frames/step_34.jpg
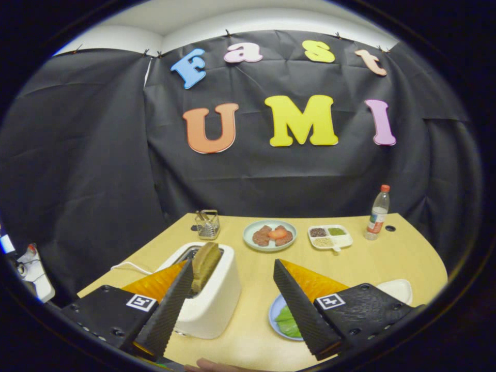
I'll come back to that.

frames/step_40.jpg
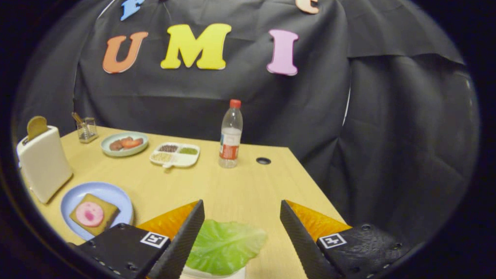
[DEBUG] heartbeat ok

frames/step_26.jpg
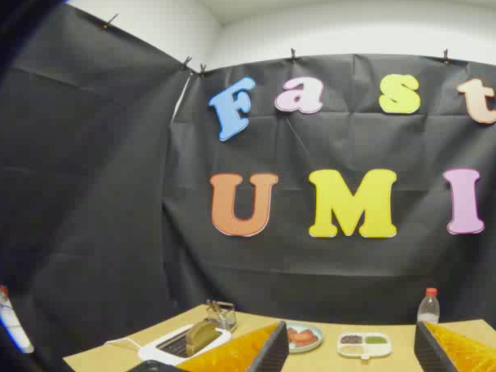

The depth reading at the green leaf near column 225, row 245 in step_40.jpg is 20.1 centimeters.
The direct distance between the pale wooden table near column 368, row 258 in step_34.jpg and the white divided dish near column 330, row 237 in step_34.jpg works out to 18.4 centimeters.
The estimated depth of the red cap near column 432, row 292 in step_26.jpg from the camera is 49.7 centimeters.
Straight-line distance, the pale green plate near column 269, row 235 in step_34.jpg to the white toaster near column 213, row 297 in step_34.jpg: 42.5 centimeters.
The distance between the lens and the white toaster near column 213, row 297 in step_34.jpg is 17.3 centimeters.
